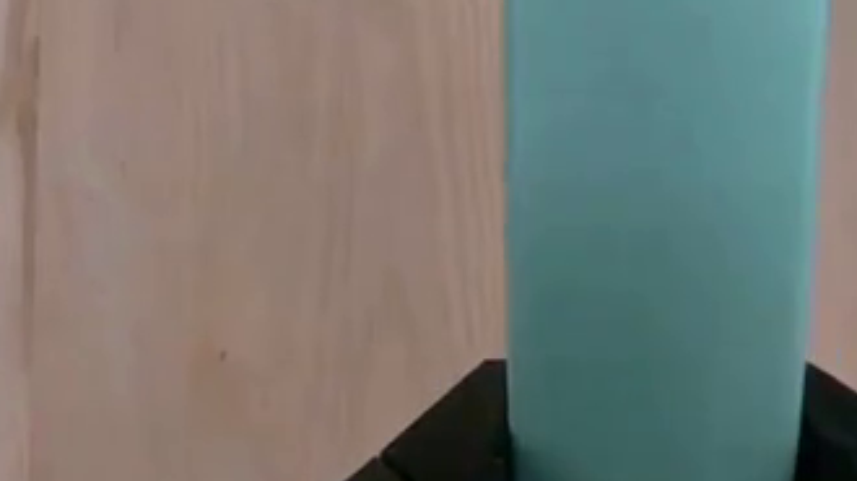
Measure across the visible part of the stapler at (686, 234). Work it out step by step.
Physical size ≈ 2.7 cm
Opposite edges: (507, 234), (814, 234)
Apparent size = 814 − 507 = 307 px
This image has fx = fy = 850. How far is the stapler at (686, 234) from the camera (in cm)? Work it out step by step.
Depth = focal length × physical size / apparent size = 850 × 2.7 / 307 = 7.5 cm
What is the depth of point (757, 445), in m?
0.078
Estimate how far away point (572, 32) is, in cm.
7.1
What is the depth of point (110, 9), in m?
0.255
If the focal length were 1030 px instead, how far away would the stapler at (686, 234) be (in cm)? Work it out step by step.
Depth = focal length × physical size / apparent size = 1030 × 2.7 / 307 = 9.1 cm
